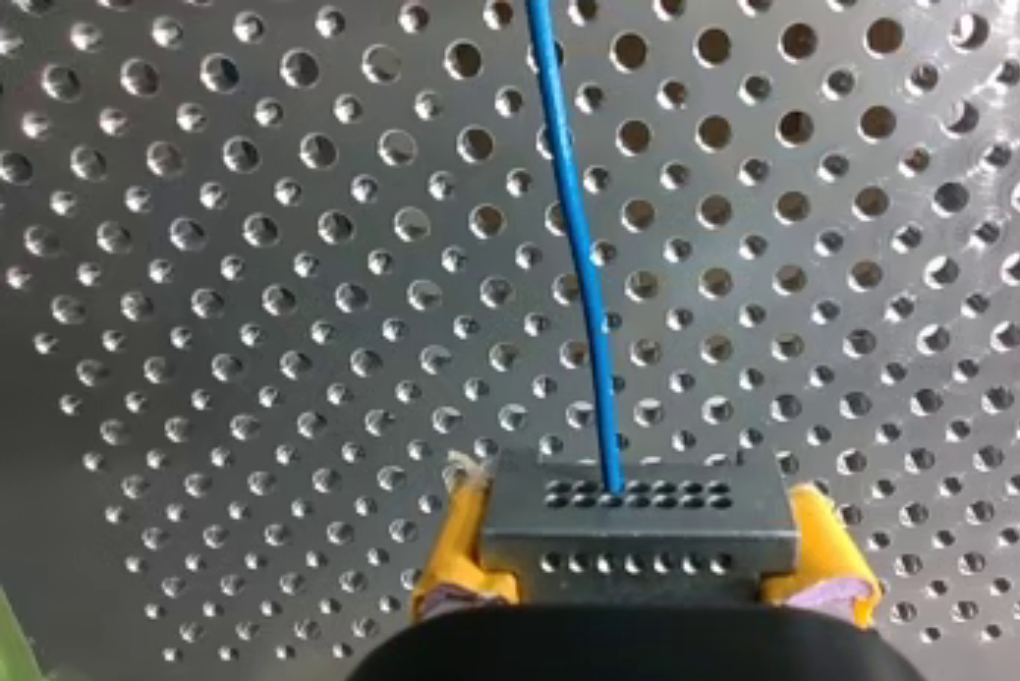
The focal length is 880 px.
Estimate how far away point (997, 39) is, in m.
0.21
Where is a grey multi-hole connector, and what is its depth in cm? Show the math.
Location: (679, 540)
Edges: (485, 525), (797, 533)
Size in the image = sqrt((797 - 485)**2 + (533 - 525)**2) = 312 px
Physical size ~ 4.4 cm
Depth = focal length * physical size / size in the image = 880 * 4.4 / 312 = 12.4 cm
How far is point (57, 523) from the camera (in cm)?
28.4
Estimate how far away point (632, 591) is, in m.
0.13
